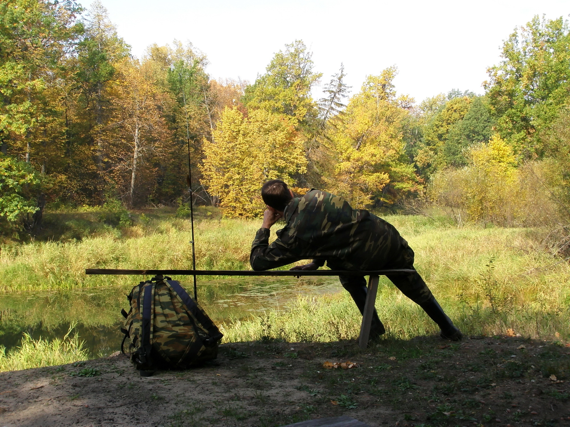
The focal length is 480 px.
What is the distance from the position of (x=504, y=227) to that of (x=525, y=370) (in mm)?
20619

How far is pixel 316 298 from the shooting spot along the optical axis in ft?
41.6

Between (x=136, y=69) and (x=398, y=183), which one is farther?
(x=398, y=183)

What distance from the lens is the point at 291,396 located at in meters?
3.43

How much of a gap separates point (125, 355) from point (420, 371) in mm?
2716

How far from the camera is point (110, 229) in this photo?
24.4m

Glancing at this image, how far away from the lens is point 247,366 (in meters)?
4.22

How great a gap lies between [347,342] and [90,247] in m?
14.2

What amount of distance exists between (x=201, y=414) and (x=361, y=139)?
41.0 meters

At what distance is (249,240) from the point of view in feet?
69.4

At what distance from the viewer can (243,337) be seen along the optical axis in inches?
259

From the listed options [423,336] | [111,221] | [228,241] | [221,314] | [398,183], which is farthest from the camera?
[398,183]

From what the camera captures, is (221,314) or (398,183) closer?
(221,314)

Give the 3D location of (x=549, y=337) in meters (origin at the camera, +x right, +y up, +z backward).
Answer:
(2.59, -1.21, -4.71)

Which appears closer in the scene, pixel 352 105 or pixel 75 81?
pixel 75 81

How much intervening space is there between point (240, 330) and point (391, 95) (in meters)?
49.0

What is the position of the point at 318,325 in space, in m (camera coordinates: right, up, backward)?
(0.47, -1.57, -6.75)

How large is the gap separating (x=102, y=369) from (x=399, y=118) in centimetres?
5584

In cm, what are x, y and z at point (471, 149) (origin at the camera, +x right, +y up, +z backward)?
(1575, 541, -4081)

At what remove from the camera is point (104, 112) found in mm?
37406

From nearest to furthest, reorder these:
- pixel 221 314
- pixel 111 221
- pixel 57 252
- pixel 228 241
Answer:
pixel 221 314
pixel 57 252
pixel 228 241
pixel 111 221

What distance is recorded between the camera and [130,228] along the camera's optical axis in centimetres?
2622

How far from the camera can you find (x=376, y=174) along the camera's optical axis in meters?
42.4
